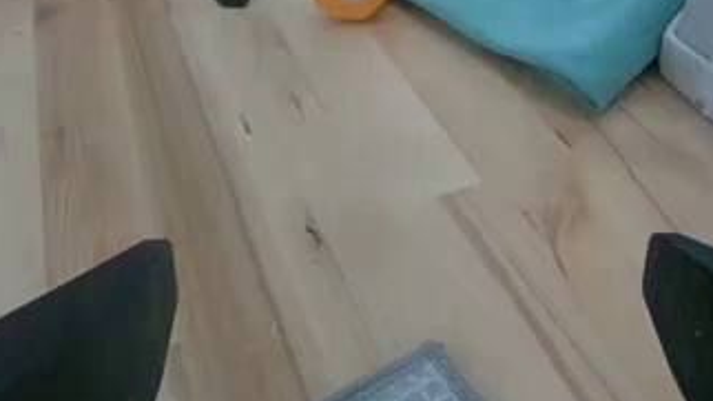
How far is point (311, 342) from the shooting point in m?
0.248

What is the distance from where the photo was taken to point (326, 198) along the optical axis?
29.7 centimetres

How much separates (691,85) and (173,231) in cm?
23.2

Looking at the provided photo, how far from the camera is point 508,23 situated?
0.361 metres

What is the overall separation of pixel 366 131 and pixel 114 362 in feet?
0.811

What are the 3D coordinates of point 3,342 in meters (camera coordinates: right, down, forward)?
(-0.036, 0.014, 0.073)

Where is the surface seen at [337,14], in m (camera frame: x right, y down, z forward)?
(-0.010, -0.102, 0.385)

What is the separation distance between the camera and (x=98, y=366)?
0.081 meters

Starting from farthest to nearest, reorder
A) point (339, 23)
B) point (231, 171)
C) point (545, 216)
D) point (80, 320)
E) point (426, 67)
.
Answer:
point (339, 23) > point (426, 67) > point (231, 171) > point (545, 216) > point (80, 320)

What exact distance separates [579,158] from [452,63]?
8.8 centimetres

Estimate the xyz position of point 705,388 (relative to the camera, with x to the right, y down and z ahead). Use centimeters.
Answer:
(4.5, 2.4, 9.5)

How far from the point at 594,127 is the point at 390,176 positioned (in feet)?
0.311

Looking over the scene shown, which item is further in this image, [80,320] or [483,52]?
[483,52]

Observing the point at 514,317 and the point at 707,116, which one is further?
the point at 707,116

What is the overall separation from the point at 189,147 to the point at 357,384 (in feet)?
0.497

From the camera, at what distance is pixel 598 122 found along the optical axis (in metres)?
0.321

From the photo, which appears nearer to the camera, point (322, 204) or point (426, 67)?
point (322, 204)

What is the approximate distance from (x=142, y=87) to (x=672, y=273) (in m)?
0.310

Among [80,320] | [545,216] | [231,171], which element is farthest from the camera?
[231,171]

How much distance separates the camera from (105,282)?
0.290 feet

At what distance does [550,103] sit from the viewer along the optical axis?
13.12 inches

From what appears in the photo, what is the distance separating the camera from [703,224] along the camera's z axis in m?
0.275

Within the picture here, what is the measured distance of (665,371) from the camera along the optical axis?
9.19 inches
